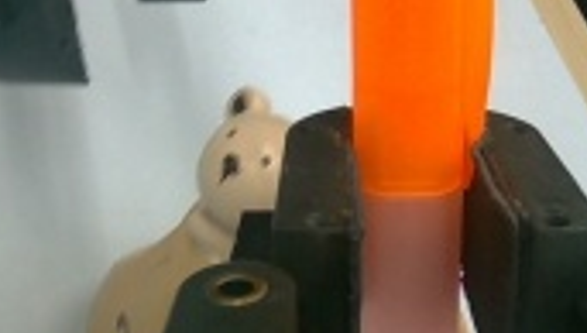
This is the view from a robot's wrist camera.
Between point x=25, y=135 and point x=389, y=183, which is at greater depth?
point x=25, y=135
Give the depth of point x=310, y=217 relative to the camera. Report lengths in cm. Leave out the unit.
7.8
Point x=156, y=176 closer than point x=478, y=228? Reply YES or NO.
NO
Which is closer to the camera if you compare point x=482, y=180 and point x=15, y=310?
point x=482, y=180
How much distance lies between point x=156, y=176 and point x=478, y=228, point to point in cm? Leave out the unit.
18.1
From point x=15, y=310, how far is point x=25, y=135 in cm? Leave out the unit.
5.7
